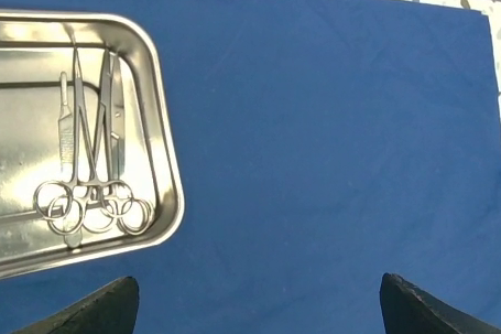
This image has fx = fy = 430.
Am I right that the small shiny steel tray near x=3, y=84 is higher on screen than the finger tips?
Yes.

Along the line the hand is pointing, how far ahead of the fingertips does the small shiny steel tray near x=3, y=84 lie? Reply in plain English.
Measured along the approach axis, the fingertips are short of the small shiny steel tray near x=3, y=84 by 180 millimeters.

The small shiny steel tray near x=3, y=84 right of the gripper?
no

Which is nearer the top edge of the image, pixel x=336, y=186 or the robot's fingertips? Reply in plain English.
Pixel x=336, y=186 is nearer the top of the image than the robot's fingertips.

